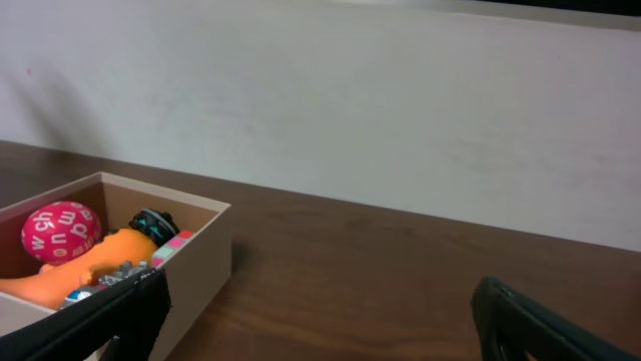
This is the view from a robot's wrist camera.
The fingertips would come level with the red ball after a forward move of 0.19 m.
The distance from the fingertips to the box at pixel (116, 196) is 0.40 m.
Compared with the jaws, the red ball is off to the left.
